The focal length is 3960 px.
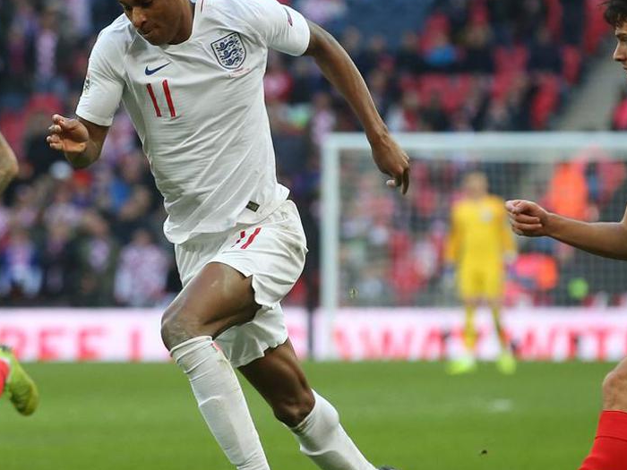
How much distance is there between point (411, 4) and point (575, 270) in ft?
33.3

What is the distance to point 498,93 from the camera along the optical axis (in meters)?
55.4

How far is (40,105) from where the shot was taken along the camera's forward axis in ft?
182

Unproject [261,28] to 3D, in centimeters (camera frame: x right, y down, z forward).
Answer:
(-20, -82, 1564)

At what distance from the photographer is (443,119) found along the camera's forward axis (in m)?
54.3

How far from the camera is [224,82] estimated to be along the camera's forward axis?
607 inches

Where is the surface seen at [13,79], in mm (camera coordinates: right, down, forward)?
(-4255, -2213, 56245)

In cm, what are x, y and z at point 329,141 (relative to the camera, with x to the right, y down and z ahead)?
(19, -114, 4872)

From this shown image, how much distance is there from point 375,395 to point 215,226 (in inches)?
853

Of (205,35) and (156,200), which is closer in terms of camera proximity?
(205,35)

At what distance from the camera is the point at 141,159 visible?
174ft

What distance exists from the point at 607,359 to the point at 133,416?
15.2 meters

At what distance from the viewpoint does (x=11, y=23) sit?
57.6m

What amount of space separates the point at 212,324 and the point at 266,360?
530mm

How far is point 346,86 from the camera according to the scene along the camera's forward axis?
15955 millimetres

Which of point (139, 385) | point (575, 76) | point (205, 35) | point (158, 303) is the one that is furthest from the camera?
point (575, 76)

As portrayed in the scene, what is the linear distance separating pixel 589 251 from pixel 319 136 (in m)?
39.4

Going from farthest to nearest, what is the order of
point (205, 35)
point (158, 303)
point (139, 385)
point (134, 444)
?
point (158, 303) > point (139, 385) > point (134, 444) > point (205, 35)

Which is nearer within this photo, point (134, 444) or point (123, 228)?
point (134, 444)

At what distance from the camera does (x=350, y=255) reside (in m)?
50.4

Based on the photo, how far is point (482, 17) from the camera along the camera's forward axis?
5687 centimetres

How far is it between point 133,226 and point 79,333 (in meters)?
1.68
